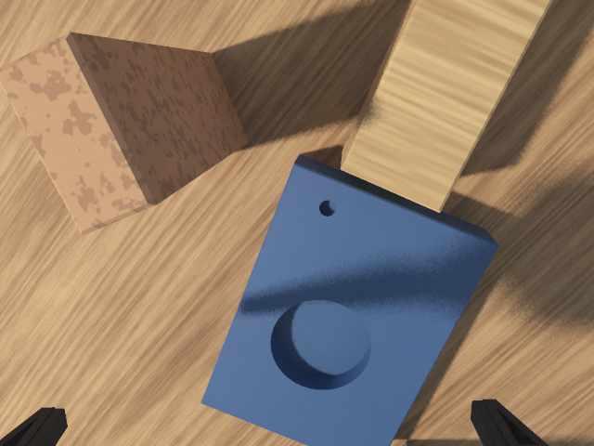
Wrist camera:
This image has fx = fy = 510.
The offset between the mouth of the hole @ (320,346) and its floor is 0.7 cm.
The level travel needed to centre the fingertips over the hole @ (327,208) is 3.8 cm.
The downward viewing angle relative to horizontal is 73 degrees.
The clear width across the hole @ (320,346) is 3.0 cm.
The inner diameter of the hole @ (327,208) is 0.5 cm.
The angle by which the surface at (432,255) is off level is 0 degrees.
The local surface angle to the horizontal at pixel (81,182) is 0 degrees.
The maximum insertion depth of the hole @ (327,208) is 0.3 cm.
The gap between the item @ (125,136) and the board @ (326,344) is 1.5 cm.
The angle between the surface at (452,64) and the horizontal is 0 degrees.
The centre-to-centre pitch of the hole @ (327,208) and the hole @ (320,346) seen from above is 4.2 cm.
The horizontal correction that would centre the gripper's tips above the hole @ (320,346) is 1.1 cm.
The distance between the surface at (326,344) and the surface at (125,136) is 10.3 cm.
